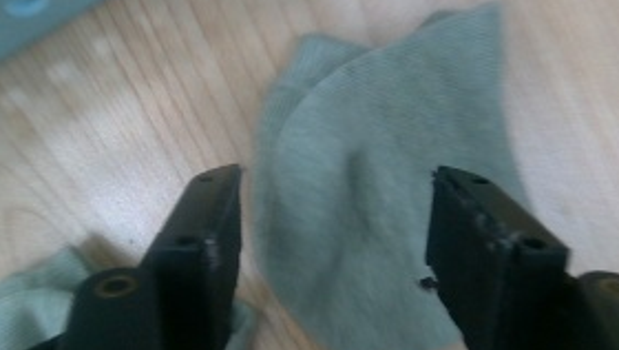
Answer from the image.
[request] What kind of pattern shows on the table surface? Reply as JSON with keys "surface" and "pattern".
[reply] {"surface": "table", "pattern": "wood grain"}
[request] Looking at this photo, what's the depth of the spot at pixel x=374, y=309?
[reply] About 0.140 meters from the camera.
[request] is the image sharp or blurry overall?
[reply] fairly blurry, low detail
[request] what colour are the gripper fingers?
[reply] black
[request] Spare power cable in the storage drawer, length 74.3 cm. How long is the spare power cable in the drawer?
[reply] The spare power cable is 74.3 cm long.
